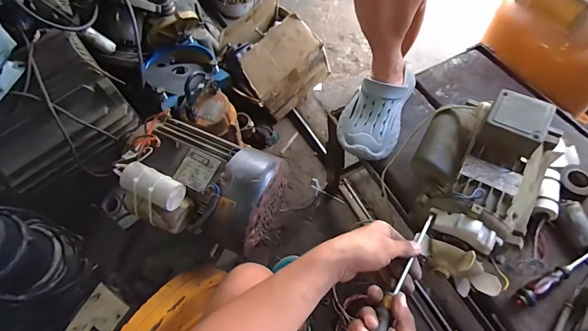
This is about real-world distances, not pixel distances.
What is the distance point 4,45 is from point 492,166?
3.381ft

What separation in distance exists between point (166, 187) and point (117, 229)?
1.354 feet

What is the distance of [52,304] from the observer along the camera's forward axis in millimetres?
920

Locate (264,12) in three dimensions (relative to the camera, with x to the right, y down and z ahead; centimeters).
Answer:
(-10.0, -52.4, 119.4)

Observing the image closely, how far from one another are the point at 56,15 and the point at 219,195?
76.1 centimetres

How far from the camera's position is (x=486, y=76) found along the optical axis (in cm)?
82.4

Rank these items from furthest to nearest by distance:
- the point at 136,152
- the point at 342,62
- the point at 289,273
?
the point at 342,62, the point at 136,152, the point at 289,273

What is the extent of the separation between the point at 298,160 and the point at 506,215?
2.471 feet

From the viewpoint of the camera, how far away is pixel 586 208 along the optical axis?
651mm

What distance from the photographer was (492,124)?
1.692 ft

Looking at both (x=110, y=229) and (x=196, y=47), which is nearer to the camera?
(x=110, y=229)

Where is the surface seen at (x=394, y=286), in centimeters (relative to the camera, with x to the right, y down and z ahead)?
(13.5, 16.3, 46.5)

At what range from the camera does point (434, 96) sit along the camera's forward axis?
810mm

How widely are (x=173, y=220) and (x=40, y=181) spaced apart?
0.497m

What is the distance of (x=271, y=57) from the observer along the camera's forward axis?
42.69 inches

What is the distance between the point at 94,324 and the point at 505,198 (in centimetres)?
75.1

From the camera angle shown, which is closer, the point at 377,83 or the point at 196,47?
the point at 377,83

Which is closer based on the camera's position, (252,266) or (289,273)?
(289,273)

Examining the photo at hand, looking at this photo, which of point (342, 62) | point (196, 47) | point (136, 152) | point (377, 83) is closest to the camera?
point (136, 152)

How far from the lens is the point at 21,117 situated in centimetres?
78.1

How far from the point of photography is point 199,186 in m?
0.598

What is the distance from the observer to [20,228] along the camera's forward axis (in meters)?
0.701

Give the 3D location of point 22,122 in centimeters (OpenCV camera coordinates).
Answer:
(-61.0, -9.6, 78.3)
